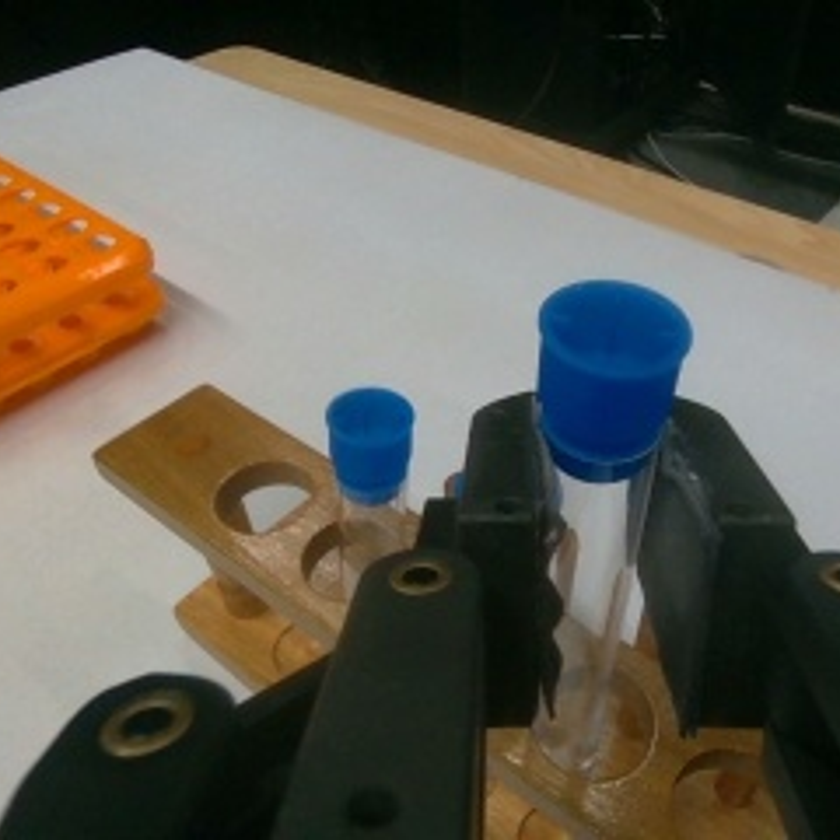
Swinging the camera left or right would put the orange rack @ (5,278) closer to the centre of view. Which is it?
left
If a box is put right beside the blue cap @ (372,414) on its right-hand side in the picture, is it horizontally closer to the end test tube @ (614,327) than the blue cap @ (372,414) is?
yes
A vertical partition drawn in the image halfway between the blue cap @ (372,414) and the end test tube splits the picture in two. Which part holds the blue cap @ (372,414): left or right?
left
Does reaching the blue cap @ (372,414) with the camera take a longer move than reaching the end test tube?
yes
